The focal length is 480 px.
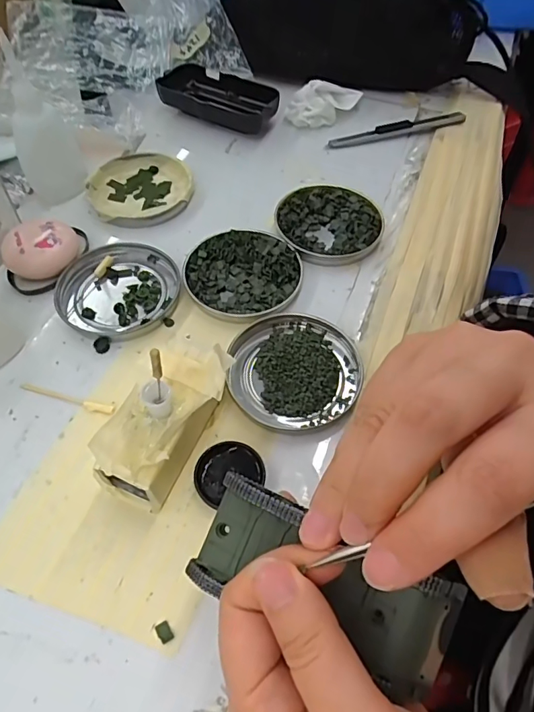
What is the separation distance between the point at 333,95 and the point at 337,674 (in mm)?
448

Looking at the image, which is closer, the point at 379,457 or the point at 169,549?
the point at 379,457

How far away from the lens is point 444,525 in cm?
12.8

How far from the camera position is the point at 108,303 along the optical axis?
1.033 feet

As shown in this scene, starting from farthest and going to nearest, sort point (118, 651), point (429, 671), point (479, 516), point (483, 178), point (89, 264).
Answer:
1. point (483, 178)
2. point (89, 264)
3. point (118, 651)
4. point (429, 671)
5. point (479, 516)

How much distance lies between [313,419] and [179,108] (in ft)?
1.063

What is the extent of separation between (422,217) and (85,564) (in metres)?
0.320

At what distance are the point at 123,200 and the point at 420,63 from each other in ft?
1.104

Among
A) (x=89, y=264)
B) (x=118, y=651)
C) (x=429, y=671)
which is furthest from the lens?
(x=89, y=264)

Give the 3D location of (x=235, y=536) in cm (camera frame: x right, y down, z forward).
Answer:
(-1.3, 7.3, 19.3)

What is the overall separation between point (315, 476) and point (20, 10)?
504 millimetres

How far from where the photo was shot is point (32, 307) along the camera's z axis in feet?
1.036

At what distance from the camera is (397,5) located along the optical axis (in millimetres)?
436

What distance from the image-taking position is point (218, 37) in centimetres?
47.2

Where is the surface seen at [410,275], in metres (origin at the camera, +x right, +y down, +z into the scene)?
(0.099, -0.056, 0.330)

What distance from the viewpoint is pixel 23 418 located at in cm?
27.0

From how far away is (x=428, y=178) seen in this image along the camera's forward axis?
39.0 centimetres

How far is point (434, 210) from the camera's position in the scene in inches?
14.44

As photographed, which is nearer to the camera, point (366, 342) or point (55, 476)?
point (55, 476)

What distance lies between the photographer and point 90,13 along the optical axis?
452 millimetres

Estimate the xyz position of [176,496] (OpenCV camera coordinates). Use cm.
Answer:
(-4.7, 7.2, 24.7)

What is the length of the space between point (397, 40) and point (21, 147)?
360 mm
